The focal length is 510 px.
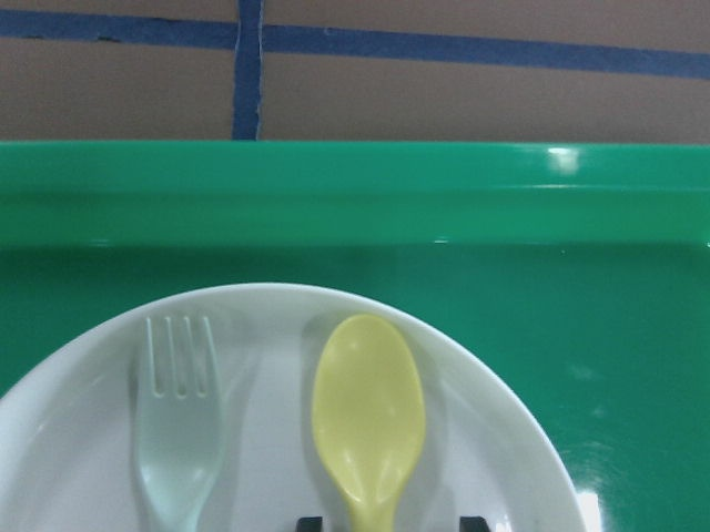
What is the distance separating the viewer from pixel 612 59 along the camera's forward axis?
18.9 centimetres

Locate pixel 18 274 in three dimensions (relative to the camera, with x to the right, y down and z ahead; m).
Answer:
(-0.105, 0.002, 0.160)

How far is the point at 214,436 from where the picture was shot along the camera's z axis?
0.496ft

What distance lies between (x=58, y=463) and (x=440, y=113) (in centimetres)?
16.4

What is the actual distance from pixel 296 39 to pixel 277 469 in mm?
142

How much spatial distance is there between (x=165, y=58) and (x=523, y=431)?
0.552ft

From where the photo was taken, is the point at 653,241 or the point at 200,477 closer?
the point at 200,477

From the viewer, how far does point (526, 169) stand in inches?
5.62

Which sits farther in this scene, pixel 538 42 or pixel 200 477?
pixel 538 42

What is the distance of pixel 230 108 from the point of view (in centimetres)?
17.6

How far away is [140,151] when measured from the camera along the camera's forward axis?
0.135m

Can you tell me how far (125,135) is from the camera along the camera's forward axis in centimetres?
17.2

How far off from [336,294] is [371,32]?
0.097m

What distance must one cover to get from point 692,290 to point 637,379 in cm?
3.8

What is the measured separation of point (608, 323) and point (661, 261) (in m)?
0.030

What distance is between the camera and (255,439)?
0.504ft

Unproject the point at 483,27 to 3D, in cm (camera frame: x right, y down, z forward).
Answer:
(4.6, -8.7, 18.6)

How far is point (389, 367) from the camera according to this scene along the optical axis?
152 millimetres

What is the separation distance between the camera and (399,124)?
18.1cm

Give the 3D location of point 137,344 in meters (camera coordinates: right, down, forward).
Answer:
(-0.063, 0.022, 0.149)
